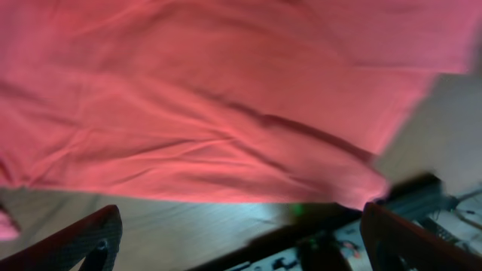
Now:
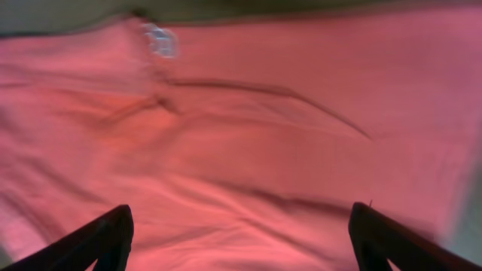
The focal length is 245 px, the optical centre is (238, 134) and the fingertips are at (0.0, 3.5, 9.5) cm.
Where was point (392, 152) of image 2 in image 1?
[362, 82]
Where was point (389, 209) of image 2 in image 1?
[344, 133]
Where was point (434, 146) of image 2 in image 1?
[395, 83]
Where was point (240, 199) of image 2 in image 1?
[215, 110]
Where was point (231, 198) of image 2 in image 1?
[205, 108]
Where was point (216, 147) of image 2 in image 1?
[199, 48]
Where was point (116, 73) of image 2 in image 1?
out of view
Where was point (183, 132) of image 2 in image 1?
[160, 21]
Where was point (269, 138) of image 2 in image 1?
[259, 48]
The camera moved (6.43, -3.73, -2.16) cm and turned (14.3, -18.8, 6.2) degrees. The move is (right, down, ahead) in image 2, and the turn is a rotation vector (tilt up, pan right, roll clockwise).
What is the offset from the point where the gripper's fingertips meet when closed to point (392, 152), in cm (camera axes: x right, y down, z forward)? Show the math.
Match in image 1: (362, 82)
Lens distortion: small
With the camera's turn undone = (362, 82) rotated by (-14.3, 18.8, -6.2) degrees = (476, 118)
Parallax in x = 476 − 392 = 84 px
Pixels from centre = 476 − 238 = 238 px
Depth = (focal length × move right − pixels from centre × move ahead) / parallax = (245 × 6.43 − 238 × (-2.16)) / 84 = (1575.35 − (-514.08)) / 84 = 2089.43 / 84 = 24.9 cm
Right of the camera ≈ 15.8 cm
Down from the camera ≈ 1.8 cm
Offset = (right, down, depth) − fingertips = (15.8, 1.8, 24.9) − (0.0, 3.5, 9.5) = (15.8, -1.7, 15.4) cm
Between the fingers? no
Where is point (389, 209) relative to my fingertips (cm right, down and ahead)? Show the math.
Match in image 1: (344, 133)
Lens distortion: small
With the camera's turn undone = (344, 133) rotated by (-14.3, 18.8, -6.2) degrees = (468, 183)
Parallax in x = 468 − 389 = 79 px
Pixels from centre = 468 − 238 = 230 px
Depth = (focal length × move right − pixels from centre × move ahead) / parallax = (245 × 6.43 − 230 × (-2.16)) / 79 = (1575.35 − (-496.8)) / 79 = 2072.15 / 79 = 26.2 cm
Right of the camera ≈ 16.3 cm
Down from the camera ≈ 8.2 cm
Offset = (right, down, depth) − fingertips = (16.3, 8.2, 26.2) − (0.0, 3.5, 9.5) = (16.3, 4.7, 16.7) cm
Between the fingers? no
